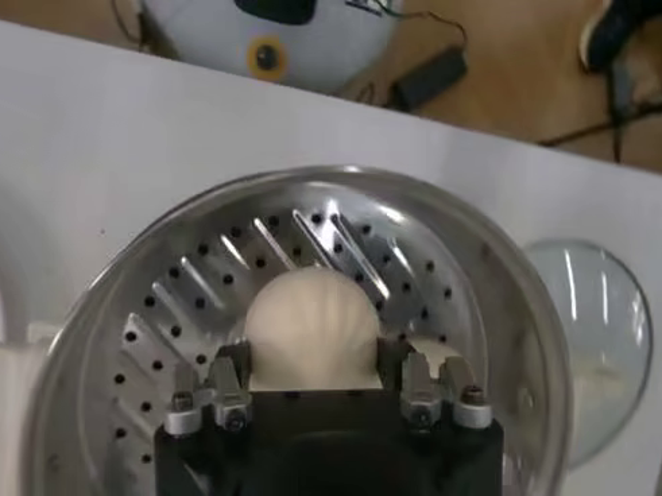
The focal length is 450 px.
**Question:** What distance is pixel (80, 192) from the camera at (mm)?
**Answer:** 382 millimeters

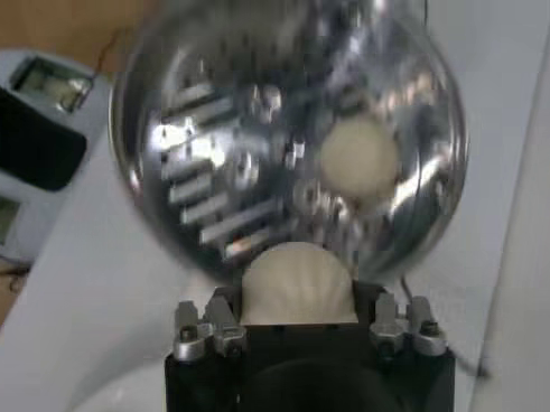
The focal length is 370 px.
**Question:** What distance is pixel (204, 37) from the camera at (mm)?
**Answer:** 364 millimeters

